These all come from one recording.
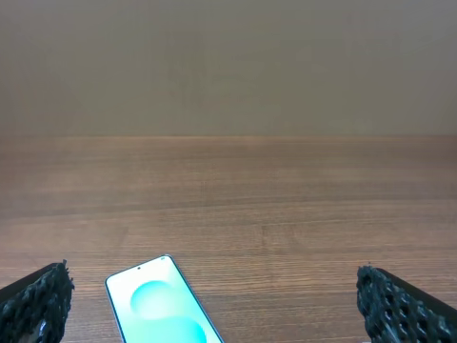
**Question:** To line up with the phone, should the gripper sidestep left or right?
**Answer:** left

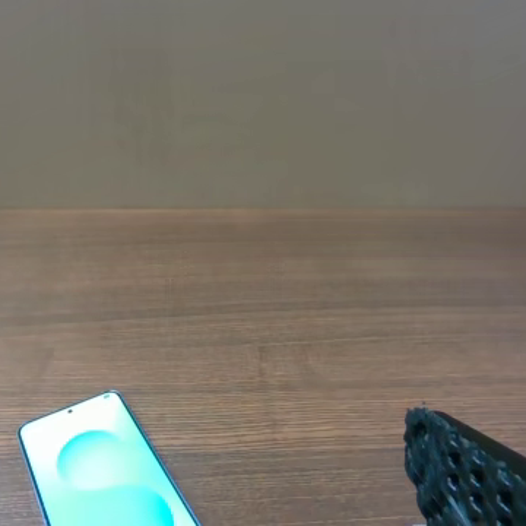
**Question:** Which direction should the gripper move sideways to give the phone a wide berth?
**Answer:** right

